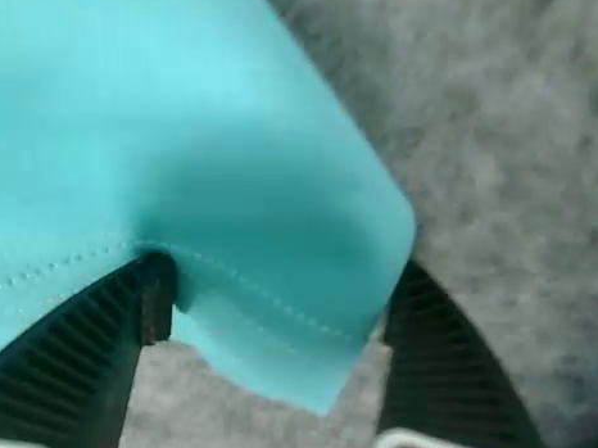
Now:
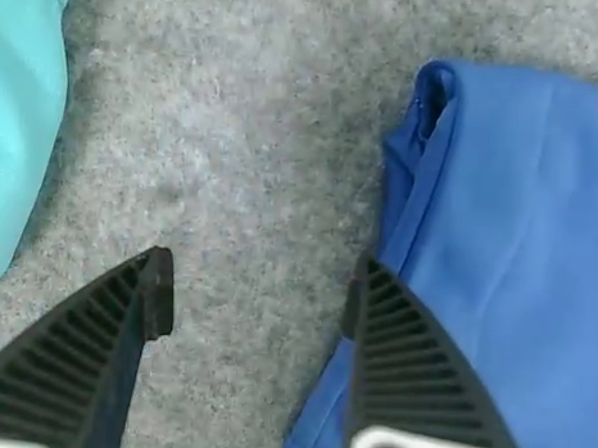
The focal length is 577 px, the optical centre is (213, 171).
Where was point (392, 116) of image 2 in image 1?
out of view
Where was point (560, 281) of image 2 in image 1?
out of view
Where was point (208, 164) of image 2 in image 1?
[495, 186]
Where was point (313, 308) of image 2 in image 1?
[576, 405]
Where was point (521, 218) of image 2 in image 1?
out of view
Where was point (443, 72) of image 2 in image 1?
out of view
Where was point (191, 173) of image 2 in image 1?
[458, 196]
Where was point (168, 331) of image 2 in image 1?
moved
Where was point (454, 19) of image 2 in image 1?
out of view
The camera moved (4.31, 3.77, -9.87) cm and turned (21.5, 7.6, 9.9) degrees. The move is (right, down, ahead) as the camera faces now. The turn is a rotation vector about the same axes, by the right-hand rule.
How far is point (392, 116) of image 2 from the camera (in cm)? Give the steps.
Match in image 1: out of view, so can't triangulate
Estimated depth ~ 21.1 cm
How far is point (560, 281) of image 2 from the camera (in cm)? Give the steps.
Match in image 1: out of view, so can't triangulate
Estimated depth ~ 20.7 cm
